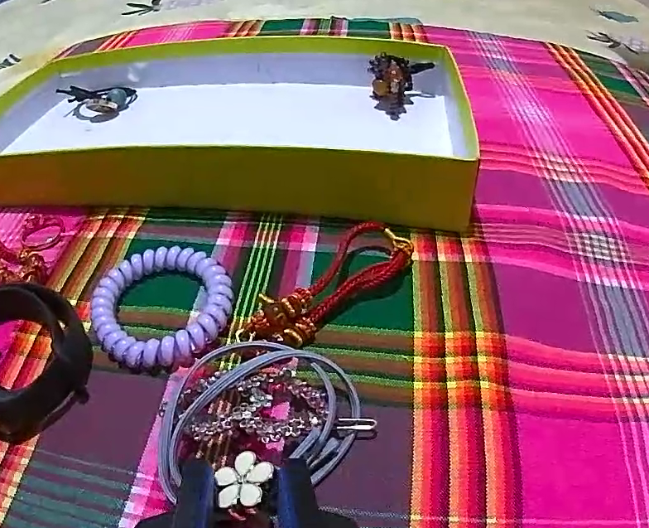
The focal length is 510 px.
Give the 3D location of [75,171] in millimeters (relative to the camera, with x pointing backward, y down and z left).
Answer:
(-208, -45, 109)

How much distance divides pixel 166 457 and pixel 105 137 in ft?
0.703

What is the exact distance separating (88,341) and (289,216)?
0.097 metres

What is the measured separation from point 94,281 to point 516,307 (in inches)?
6.29

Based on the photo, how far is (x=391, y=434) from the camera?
0.139 metres

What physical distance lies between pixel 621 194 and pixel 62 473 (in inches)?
10.91

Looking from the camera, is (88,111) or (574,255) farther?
(88,111)

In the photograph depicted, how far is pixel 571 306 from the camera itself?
0.581ft

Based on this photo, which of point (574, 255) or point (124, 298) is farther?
point (574, 255)

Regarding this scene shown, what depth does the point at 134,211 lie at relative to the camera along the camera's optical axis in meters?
0.219

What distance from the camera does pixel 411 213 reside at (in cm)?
20.2

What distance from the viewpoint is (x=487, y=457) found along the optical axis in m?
0.132

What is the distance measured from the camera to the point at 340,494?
125 mm

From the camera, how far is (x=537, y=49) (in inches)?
15.87

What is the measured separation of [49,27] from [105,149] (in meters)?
0.919

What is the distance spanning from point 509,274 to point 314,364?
89mm

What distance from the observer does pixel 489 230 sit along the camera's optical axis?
0.682 ft

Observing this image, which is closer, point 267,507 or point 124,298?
point 267,507

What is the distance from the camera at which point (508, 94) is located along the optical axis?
0.319 metres

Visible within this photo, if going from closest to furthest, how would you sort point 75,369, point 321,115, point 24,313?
point 75,369, point 24,313, point 321,115

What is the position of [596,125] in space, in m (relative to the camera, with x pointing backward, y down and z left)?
(-0.296, -0.097, -0.182)

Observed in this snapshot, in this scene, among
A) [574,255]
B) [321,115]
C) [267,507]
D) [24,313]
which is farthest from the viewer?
[321,115]

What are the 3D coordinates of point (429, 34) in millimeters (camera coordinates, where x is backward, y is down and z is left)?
(-414, -204, -98)
